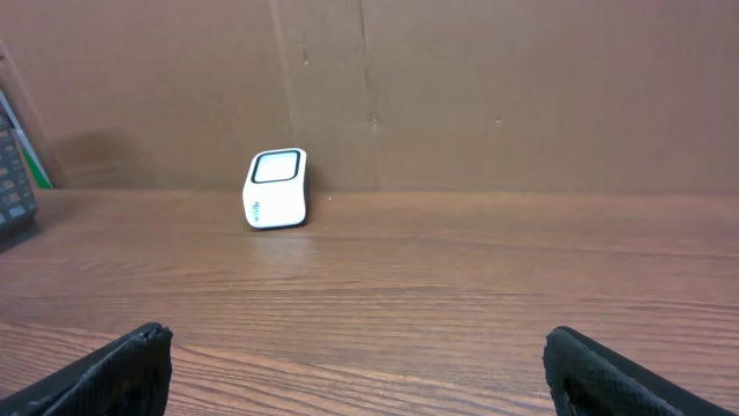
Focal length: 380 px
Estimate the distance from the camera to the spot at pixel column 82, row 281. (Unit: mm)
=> 482
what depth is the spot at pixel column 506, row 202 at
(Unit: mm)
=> 562
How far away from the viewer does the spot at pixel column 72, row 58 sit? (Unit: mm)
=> 715
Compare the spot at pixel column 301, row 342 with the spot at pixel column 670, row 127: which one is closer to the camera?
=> spot at pixel column 301, row 342
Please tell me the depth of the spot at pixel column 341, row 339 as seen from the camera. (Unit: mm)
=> 349
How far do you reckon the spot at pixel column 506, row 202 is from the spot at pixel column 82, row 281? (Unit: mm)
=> 594
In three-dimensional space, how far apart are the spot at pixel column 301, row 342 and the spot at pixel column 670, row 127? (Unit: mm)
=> 546
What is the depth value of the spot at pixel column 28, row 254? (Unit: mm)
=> 566
